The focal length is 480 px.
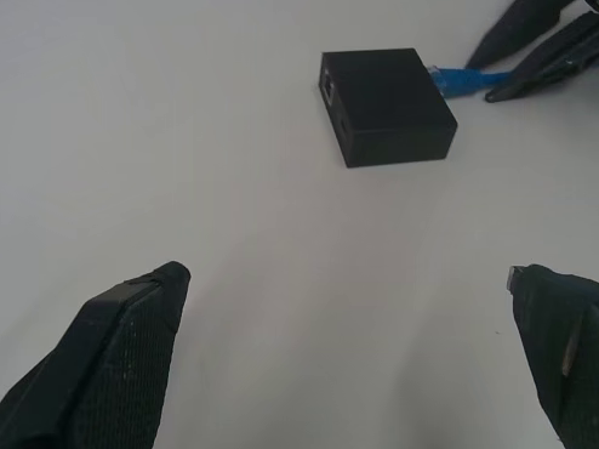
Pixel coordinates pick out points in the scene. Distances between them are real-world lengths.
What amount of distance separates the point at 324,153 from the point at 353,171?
15 mm

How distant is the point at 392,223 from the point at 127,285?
0.372 ft

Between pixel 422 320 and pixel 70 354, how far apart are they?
11.2 centimetres

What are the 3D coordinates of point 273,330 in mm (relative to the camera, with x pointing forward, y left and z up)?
(147, 8, -33)

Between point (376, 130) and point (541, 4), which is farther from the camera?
point (541, 4)

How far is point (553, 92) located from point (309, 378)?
0.19 metres

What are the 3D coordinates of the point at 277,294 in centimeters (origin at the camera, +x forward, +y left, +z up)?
(15.6, 0.7, -2.3)

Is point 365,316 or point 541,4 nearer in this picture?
point 365,316

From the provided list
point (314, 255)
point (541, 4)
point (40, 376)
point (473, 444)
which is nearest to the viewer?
point (40, 376)

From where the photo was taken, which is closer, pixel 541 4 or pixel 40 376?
pixel 40 376

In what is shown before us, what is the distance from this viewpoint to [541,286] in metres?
0.09

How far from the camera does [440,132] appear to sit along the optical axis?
7.52 inches

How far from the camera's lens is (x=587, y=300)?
0.239 ft

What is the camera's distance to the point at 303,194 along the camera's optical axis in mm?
185

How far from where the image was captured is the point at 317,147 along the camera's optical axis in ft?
0.66

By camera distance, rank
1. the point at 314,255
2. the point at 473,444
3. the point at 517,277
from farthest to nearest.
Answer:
the point at 314,255 → the point at 473,444 → the point at 517,277

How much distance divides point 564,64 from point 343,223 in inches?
4.82

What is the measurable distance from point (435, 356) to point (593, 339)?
77mm

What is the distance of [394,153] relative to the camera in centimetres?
19.4

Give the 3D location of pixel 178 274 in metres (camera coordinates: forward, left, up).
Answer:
(0.101, 0.025, -0.011)

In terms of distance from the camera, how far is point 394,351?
0.14m

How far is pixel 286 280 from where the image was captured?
159mm

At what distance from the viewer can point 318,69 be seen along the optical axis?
0.23 meters
